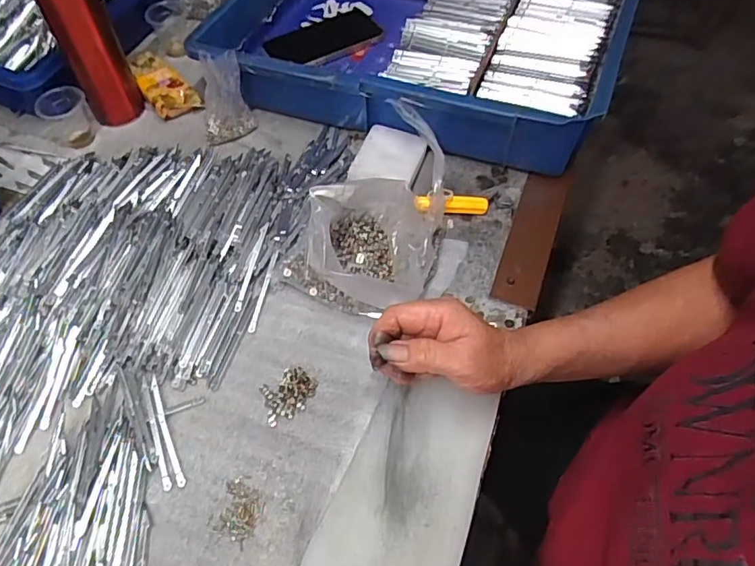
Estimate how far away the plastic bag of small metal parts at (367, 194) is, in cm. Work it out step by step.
Opposite edges: (397, 99), (380, 311)
Real span ≈ 19.2 cm
Span in pixels = √((397 − 380)² + (311 − 99)²) = 213 px
Focal length ≈ 520 px
Distance = focal length × real span / span in pixels = 520 × 19.2 / 213 = 46.9 cm
